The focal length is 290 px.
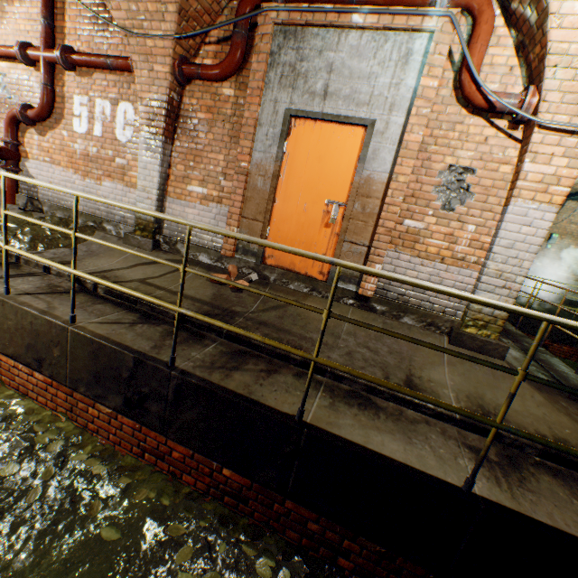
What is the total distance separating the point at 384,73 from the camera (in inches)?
141

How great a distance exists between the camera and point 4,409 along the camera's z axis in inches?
143

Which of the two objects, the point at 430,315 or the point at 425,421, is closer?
the point at 425,421

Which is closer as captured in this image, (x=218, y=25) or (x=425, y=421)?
(x=425, y=421)

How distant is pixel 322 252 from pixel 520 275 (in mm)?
2410

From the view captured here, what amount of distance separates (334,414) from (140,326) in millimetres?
2276

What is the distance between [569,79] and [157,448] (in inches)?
215

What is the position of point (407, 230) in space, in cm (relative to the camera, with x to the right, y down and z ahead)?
(159, -78, 388)

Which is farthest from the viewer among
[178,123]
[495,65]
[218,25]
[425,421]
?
[178,123]

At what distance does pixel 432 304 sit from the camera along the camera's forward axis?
394cm

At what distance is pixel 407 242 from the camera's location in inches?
154

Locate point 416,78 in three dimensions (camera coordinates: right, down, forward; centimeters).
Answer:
(154, -254, 347)

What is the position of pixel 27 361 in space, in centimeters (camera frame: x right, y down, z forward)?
(-290, 81, 321)

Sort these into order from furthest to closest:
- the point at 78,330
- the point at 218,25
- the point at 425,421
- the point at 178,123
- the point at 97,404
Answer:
the point at 178,123, the point at 218,25, the point at 97,404, the point at 78,330, the point at 425,421

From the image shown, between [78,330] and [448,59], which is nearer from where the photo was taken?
[78,330]

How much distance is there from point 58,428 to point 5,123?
599cm

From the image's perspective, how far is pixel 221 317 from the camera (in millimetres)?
3641

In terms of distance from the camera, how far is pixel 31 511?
3.87 metres

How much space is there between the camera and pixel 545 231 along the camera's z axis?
128 inches

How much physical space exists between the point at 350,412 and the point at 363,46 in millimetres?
4250

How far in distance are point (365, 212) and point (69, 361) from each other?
3864 mm

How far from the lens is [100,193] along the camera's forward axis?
17.7ft

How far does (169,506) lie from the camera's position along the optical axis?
2988mm
